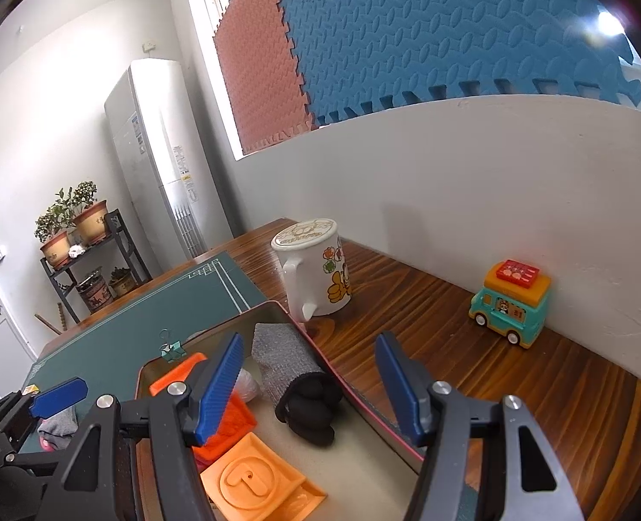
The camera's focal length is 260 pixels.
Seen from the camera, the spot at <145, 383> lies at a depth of 20.4cm.
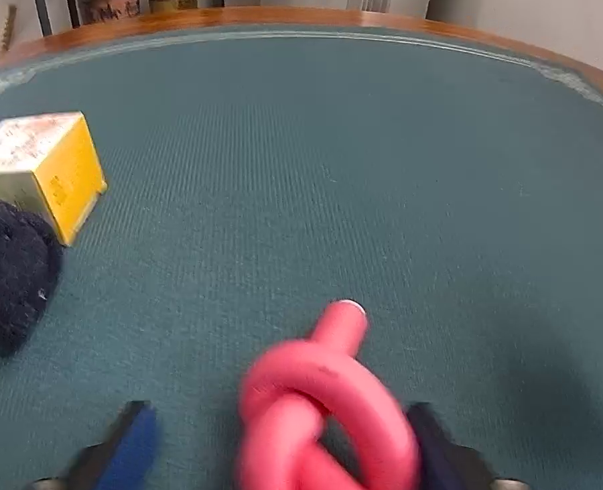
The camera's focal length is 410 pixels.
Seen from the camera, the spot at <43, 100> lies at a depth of 26.6cm.
